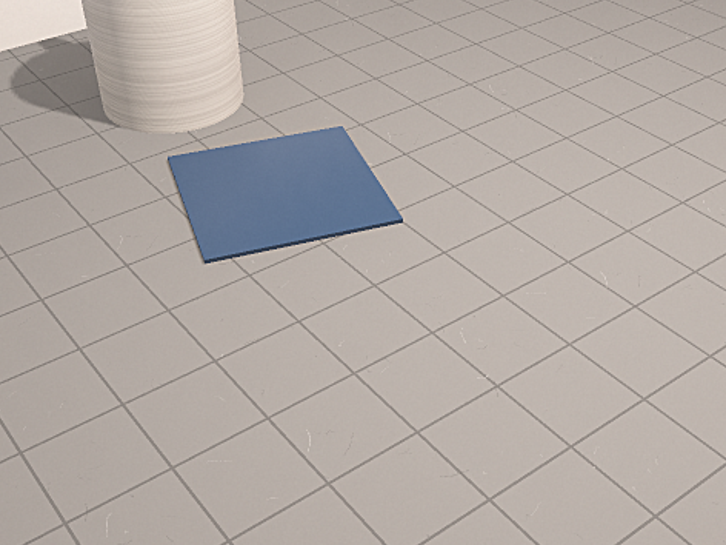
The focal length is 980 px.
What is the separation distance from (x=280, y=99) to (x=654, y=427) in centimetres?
29.1

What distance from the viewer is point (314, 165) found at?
1.593 feet

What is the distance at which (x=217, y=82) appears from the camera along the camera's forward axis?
0.514 metres

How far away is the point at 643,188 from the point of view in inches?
18.42

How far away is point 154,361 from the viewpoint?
379mm

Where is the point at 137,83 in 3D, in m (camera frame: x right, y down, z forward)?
(-0.113, -0.095, 0.501)

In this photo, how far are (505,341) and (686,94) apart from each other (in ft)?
0.781

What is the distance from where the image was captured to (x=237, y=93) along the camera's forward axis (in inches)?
21.01

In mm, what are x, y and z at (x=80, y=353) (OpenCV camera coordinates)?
(-109, 31, 383)

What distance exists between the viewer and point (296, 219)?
449 mm

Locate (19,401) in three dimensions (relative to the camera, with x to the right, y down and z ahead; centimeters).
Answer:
(-12.5, 4.7, 36.3)

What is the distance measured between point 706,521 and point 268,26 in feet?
1.390

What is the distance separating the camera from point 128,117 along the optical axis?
51.6 centimetres

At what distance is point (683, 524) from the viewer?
1.022ft

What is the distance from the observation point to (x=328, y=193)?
465mm
